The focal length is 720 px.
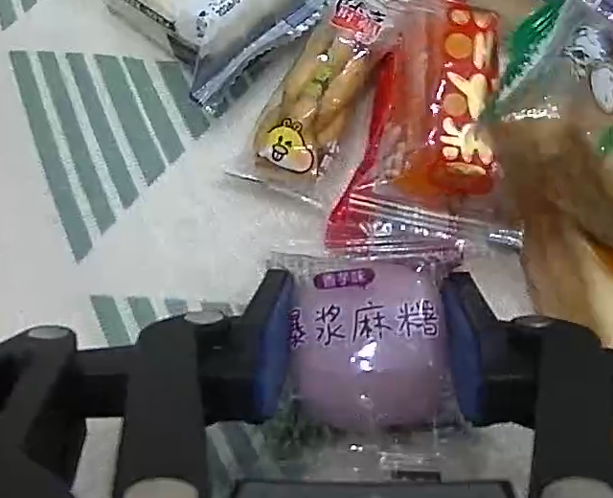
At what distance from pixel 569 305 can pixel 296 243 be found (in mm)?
69

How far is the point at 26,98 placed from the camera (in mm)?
196

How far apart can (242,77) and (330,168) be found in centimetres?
4.1

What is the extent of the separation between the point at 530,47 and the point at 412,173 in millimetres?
43

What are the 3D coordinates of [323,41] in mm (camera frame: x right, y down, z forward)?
(4, -55, 184)

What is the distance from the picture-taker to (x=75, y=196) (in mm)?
184

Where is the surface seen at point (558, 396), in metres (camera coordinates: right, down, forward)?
(0.030, 0.019, 0.083)

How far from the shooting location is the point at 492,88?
0.16 meters

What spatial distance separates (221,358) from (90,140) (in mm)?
105

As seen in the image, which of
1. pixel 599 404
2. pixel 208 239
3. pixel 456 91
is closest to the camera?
pixel 599 404

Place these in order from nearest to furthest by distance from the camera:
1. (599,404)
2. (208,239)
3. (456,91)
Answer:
1. (599,404)
2. (456,91)
3. (208,239)

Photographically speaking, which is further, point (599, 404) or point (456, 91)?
point (456, 91)

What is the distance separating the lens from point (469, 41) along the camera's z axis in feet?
0.54

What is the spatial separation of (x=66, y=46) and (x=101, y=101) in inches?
0.97

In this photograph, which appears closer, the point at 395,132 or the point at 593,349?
the point at 593,349

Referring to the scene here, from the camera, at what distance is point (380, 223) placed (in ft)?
0.53

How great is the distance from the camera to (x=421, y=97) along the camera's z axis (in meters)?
0.16

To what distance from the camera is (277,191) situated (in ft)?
0.62

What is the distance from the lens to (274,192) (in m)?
0.19

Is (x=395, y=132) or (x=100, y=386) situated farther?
(x=395, y=132)

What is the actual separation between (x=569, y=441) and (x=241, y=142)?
0.459 feet

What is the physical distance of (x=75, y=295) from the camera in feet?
0.57

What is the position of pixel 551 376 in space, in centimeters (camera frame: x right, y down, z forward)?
(3.1, 1.8, 8.9)
